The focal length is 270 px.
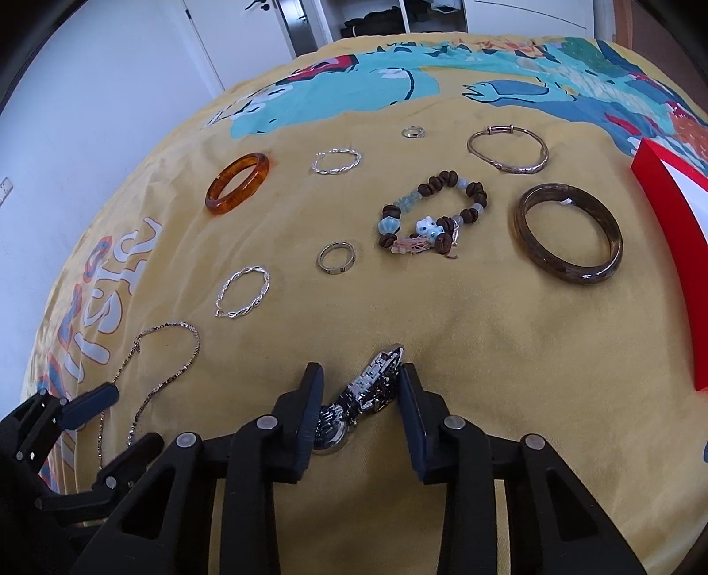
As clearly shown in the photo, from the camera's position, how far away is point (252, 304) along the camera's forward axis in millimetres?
147

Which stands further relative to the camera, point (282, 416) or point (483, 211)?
point (483, 211)

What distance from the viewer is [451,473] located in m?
0.06

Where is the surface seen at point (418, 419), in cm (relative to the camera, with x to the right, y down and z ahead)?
(1.8, 3.7, 7.8)

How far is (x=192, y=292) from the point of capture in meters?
0.17

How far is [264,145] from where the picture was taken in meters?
0.24

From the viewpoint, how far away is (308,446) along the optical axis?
0.07 meters

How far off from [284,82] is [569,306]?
65.1cm

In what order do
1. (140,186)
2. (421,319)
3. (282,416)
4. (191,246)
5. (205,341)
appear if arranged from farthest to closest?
1. (140,186)
2. (191,246)
3. (205,341)
4. (421,319)
5. (282,416)

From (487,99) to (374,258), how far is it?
24.9cm

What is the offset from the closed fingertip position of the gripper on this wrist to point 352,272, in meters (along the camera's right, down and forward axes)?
(-0.005, -0.052, 0.013)

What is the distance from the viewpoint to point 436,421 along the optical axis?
0.252 ft

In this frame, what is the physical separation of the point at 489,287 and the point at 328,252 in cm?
8.9

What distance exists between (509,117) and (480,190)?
0.452 feet

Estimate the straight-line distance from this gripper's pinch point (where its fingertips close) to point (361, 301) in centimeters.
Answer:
3.7

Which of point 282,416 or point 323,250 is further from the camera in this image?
point 323,250

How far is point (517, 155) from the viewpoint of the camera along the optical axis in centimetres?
16.3

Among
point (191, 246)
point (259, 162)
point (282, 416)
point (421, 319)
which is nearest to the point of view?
point (282, 416)

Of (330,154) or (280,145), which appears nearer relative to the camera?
(330,154)

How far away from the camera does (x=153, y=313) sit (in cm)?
16.2

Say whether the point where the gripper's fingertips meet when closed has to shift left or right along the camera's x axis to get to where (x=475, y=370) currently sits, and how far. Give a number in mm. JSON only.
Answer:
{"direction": "right", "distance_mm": 46}

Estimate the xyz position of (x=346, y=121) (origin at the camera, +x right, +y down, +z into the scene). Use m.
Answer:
(-0.014, -0.177, 0.228)

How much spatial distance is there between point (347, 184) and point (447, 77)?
0.934 feet

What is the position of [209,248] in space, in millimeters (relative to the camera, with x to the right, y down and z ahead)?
(-117, -41, 186)

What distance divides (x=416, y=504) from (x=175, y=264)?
23.2cm

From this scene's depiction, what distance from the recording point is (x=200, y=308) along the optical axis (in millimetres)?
155

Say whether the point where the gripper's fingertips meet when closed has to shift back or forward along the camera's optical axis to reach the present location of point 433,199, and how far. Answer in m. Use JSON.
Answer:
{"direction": "forward", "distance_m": 0.027}
